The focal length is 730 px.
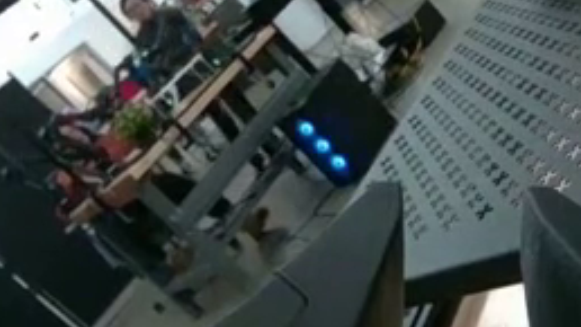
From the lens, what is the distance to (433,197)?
29.1 cm

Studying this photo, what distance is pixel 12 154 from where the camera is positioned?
3.640 meters

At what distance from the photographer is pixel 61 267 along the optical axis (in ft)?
12.605

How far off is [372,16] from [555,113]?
3327 mm

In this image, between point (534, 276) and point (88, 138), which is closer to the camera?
point (534, 276)

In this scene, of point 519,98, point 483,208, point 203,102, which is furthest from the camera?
point 203,102

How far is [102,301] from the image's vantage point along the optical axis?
3.881 meters

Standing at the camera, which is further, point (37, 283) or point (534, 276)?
point (37, 283)

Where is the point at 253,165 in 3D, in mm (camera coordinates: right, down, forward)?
(-172, 6, 3769)

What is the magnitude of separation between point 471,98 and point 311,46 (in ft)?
10.533

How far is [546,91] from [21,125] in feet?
11.868

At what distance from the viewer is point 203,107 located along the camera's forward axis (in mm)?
3446

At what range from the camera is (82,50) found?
3.582 m

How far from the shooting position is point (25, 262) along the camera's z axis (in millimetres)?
3809

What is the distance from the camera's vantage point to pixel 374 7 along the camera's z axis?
349.5 cm

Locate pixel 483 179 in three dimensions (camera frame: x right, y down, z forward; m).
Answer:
(0.072, 0.006, 0.266)

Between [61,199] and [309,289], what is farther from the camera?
[61,199]

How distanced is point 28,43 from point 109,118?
0.509 meters

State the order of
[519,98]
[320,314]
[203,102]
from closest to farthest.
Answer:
[320,314], [519,98], [203,102]

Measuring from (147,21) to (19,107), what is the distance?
2.413 feet

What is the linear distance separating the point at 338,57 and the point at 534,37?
3.083 meters

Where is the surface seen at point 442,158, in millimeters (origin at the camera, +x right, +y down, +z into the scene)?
(66, -2, 312)

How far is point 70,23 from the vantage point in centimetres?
356.8
